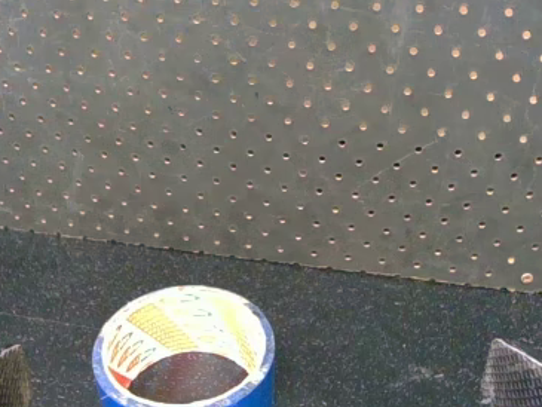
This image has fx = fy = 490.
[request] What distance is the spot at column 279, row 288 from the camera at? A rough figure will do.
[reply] The range from the camera to the spot at column 279, row 288 is 14 inches.
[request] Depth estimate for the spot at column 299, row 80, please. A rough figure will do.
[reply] The depth at the spot at column 299, row 80 is 13 inches.
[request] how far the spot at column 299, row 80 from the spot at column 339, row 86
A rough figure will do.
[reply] The actual distance between the spot at column 299, row 80 and the spot at column 339, row 86 is close to 1 inch.
